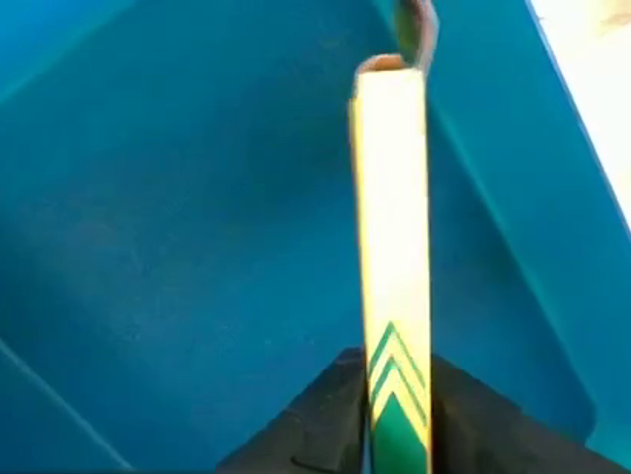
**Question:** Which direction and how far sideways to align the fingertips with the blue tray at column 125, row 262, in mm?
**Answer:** For the blue tray at column 125, row 262: 84 millimeters to the left.

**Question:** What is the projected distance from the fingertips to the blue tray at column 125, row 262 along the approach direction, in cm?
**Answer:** Roughly 6.4 centimeters ahead of the tips.

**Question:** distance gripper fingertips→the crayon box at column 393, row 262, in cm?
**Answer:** About 4.1 centimeters.

